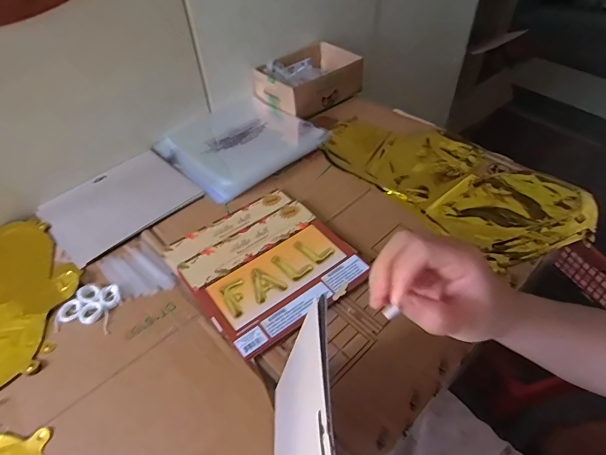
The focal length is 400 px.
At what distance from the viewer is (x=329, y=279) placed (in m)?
0.502

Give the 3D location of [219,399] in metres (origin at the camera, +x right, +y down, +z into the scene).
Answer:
(-0.088, 0.179, 0.413)

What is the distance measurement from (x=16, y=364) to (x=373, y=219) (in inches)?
18.87

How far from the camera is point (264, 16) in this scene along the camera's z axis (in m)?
1.284

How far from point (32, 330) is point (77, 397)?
0.117 meters

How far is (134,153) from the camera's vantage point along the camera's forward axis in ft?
2.315

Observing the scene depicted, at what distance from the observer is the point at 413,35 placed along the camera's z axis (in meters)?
1.267

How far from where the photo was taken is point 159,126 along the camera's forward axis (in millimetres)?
719

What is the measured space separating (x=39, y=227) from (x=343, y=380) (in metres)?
0.496

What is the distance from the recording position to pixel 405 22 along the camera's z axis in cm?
123.4

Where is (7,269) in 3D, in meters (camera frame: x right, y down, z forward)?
(-0.409, 0.058, 0.546)

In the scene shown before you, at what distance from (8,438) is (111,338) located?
127 mm

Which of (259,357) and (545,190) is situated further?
(545,190)

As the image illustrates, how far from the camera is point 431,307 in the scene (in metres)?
0.245

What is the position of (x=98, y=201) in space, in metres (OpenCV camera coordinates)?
(-0.341, -0.043, 0.658)

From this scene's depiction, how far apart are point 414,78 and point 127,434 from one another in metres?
1.342

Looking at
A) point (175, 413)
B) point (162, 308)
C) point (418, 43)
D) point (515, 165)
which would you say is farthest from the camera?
point (418, 43)

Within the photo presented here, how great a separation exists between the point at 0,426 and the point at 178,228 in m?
0.294

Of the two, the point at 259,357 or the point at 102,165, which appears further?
the point at 102,165

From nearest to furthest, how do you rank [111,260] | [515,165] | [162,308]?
1. [162,308]
2. [111,260]
3. [515,165]

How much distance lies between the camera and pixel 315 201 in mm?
614

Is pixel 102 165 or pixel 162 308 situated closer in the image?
pixel 162 308

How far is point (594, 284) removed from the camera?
929 millimetres
